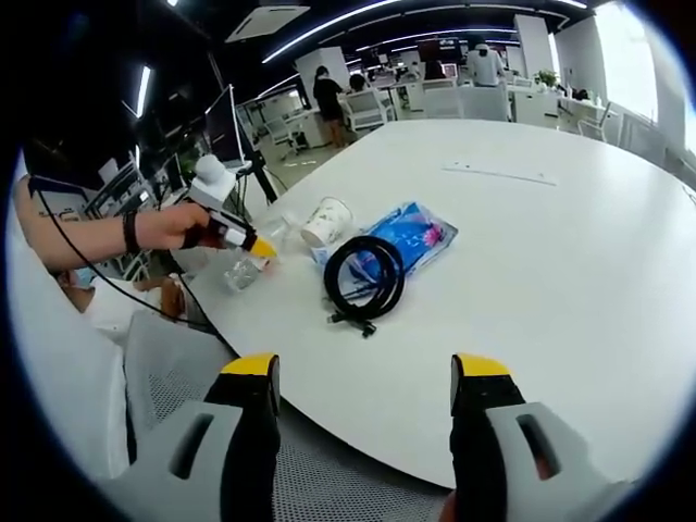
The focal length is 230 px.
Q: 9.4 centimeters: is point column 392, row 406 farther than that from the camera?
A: Yep.
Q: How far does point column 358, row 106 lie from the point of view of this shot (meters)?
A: About 2.508 meters.
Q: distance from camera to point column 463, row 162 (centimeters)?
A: About 53.2 centimeters.
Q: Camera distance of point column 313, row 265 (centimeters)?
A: About 39.2 centimeters.
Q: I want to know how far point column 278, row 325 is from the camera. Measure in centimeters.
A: About 31.4 centimeters.
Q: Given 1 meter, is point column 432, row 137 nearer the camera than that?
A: Yep.
